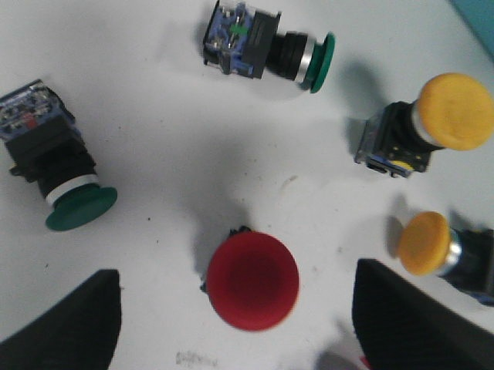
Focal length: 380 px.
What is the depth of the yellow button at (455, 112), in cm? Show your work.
Real span ~ 3.8 cm
Opposite edges: (455, 73), (455, 149)
Span in pixels = 149 - 73 = 76 px
Distance = focal length * real span / span in pixels = 380 * 3.8 / 76 = 19.0 cm
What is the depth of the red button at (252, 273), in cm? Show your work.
Real span ~ 3.8 cm
Opposite edges: (252, 232), (252, 330)
Span in pixels = 330 - 232 = 98 px
Distance = focal length * real span / span in pixels = 380 * 3.8 / 98 = 14.7 cm
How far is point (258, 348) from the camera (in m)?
0.23
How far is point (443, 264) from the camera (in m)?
0.22
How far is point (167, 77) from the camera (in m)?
0.25
